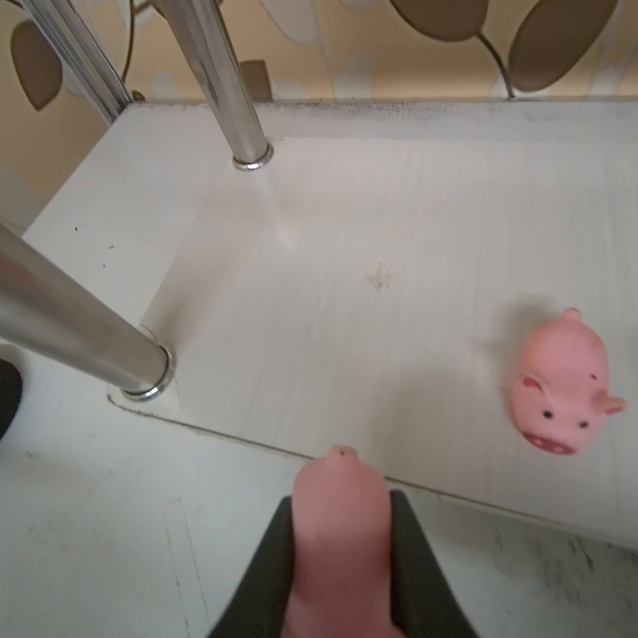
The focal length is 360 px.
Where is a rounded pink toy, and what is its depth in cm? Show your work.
Position in the image: (561, 400)
Edges: (515, 421), (606, 352)
Span in the image = √((606 - 515)² + (421 - 352)²) = 114 px
Real span ≈ 4.4 cm
Depth = focal length × real span / span in the image = 360 × 4.4 / 114 = 13.9 cm
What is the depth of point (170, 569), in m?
0.20
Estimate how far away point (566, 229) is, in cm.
19.6
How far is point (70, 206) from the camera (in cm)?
40.8
